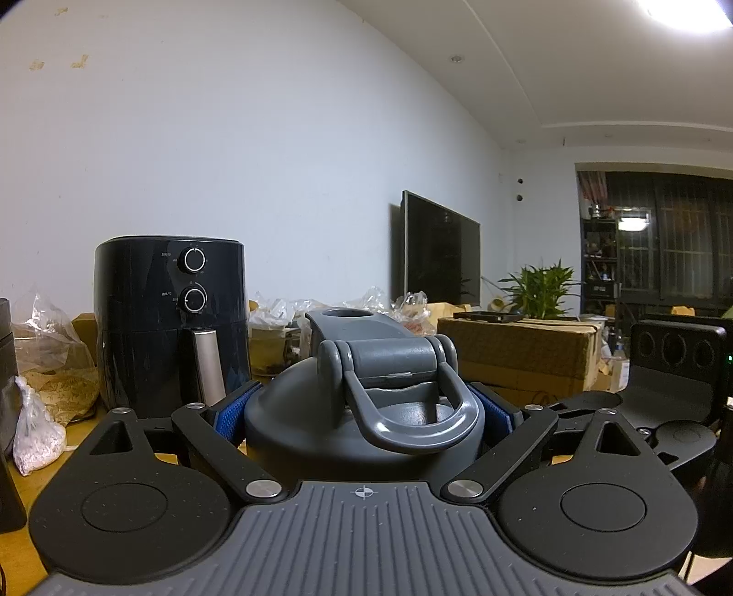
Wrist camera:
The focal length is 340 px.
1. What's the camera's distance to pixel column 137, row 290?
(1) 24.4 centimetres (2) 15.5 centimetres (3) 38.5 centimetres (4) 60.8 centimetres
(3) 38.5 centimetres
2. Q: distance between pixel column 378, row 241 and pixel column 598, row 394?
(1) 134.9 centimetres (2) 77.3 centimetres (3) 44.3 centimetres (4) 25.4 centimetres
(1) 134.9 centimetres
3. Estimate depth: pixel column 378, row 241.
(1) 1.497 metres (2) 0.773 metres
(1) 1.497 metres
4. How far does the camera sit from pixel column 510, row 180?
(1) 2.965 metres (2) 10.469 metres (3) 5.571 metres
(1) 2.965 metres
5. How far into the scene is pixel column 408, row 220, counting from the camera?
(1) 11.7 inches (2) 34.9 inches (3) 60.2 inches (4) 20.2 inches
(3) 60.2 inches
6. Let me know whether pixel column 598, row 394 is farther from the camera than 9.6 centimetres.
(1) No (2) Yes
(2) Yes
